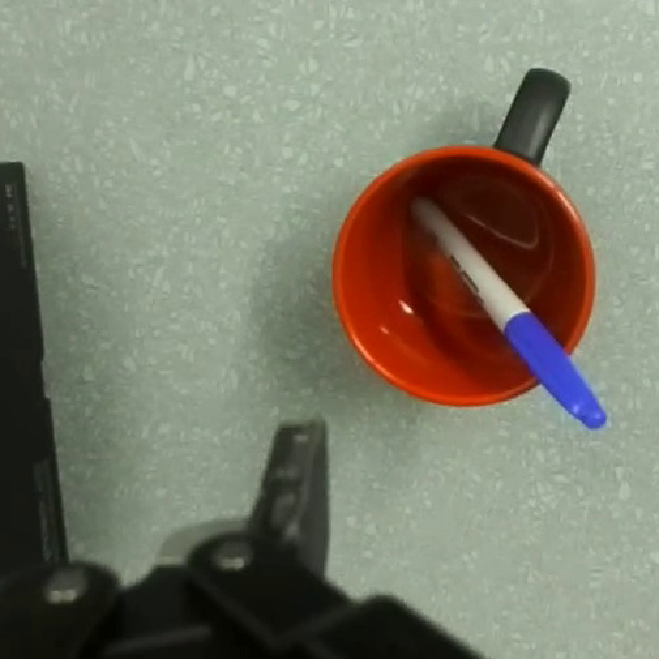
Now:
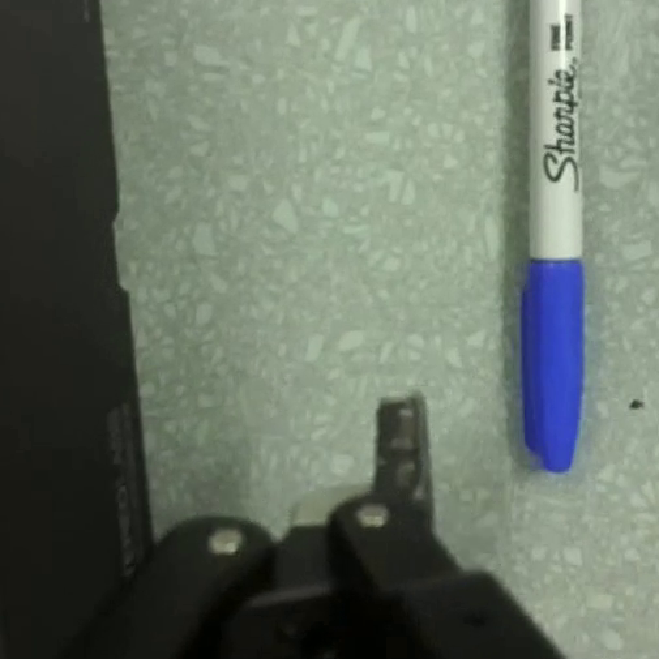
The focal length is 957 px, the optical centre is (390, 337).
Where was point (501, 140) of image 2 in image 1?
[237, 331]
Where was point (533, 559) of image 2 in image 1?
hidden
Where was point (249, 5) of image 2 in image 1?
[109, 257]
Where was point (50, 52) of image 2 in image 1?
[1, 294]
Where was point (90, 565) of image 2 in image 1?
[23, 543]
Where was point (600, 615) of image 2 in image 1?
hidden
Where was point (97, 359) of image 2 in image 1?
[28, 439]
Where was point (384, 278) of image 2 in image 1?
[181, 397]
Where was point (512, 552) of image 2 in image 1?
hidden
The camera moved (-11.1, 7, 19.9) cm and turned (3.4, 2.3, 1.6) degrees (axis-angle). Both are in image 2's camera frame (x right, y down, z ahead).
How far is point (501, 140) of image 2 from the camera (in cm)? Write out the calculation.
In image 1: (237, 331)
Lens distortion: small
With the camera's turn undone = (237, 331) rotated by (-3.4, -2.3, -1.6) degrees = (198, 393)
Shift in x = 198 − 501 = -303 px
Pixels from centre = 198 − 390 = -192 px
Depth = (focal length × move right − pixels from centre × move ahead) ÷ shift = (957 × (-11.1) − (-192) × 19.9) ÷ (-303) = (-10622.7 − (-3820.8)) ÷ (-303) = -6801.9 ÷ (-303) = 22.4 cm
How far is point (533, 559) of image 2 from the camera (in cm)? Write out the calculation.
In image 1: hidden, so can't triangulate
Depth ≈ 23.8 cm
